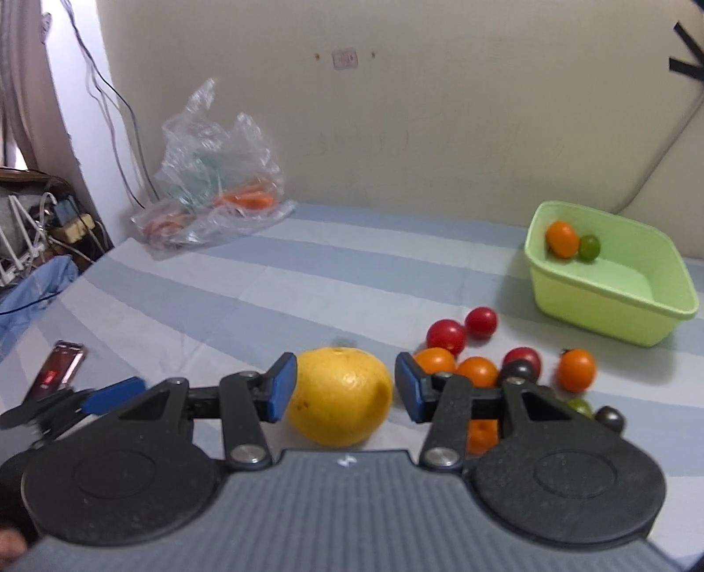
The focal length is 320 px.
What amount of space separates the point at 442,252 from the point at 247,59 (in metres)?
0.411

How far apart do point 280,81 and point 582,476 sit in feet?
1.706

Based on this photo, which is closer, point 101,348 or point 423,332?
point 423,332

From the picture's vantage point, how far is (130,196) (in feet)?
2.216

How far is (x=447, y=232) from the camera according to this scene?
0.392 m

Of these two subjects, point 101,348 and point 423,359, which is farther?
point 101,348

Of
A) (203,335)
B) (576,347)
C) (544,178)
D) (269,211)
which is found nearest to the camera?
(576,347)

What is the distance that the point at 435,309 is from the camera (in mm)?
273

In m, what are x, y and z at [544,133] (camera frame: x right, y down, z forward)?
(0.244, -0.179, 0.311)

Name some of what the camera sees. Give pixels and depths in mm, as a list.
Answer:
- light green tub (606, 303): 188 mm
- power strip (74, 231): 542 mm
- big yellow citrus fruit (339, 396): 155 mm
- orange fruit (561, 239): 291 mm

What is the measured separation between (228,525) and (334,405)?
0.119 meters

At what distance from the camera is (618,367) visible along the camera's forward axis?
0.179 meters

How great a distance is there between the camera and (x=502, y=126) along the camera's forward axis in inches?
13.08

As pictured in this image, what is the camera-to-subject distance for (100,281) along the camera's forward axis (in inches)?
16.87

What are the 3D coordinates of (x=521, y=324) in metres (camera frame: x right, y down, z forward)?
(0.147, 0.035, 0.240)

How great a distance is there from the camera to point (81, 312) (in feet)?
1.201

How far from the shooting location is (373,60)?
348 mm

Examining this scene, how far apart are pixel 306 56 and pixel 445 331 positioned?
40.2cm
